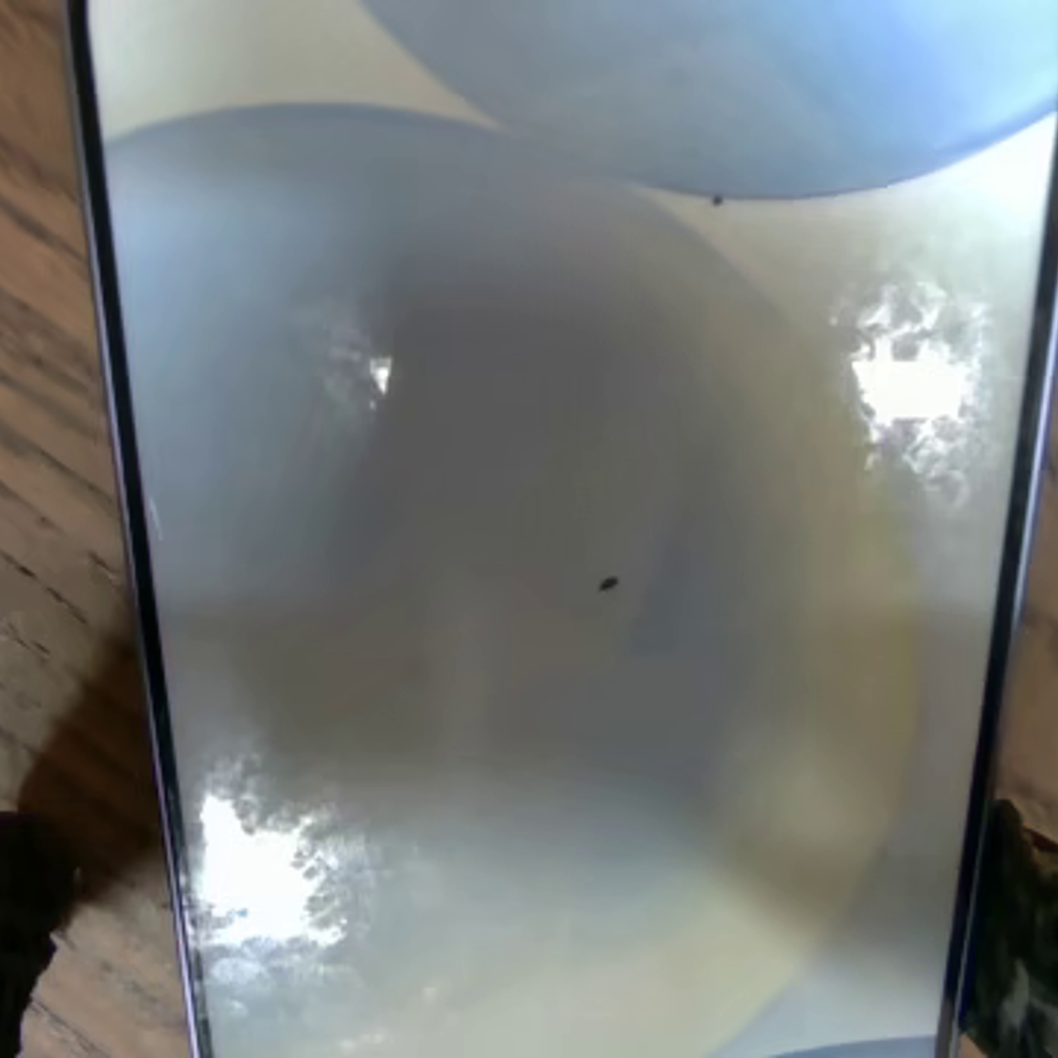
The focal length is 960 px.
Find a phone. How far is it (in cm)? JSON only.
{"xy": [580, 274], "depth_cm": 7.8}
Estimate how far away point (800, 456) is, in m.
0.084
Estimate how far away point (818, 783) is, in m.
0.092
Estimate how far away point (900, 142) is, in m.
0.077
